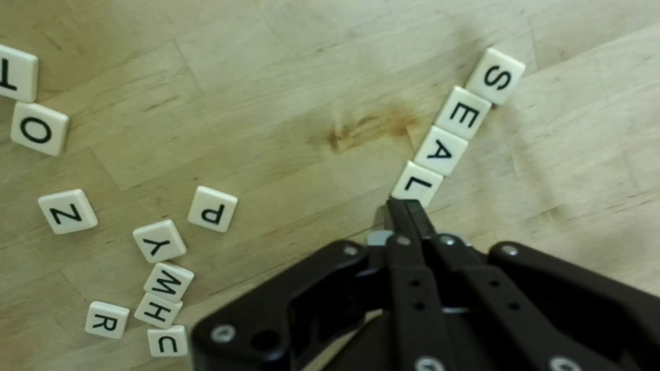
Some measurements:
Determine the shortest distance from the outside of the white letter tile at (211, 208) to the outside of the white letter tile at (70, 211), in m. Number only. 0.040
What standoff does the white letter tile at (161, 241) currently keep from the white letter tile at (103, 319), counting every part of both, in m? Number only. 0.034
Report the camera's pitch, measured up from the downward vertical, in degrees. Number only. 23
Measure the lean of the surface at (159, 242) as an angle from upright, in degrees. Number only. 88
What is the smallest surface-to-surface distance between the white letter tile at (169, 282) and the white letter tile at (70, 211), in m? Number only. 0.033
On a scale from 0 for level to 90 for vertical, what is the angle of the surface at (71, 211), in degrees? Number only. 1
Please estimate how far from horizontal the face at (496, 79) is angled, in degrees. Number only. 5
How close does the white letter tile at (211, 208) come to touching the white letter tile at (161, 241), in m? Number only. 0.009
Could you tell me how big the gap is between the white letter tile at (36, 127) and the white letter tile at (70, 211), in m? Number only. 0.017
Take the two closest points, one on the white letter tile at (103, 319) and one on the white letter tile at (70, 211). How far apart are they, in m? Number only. 0.042
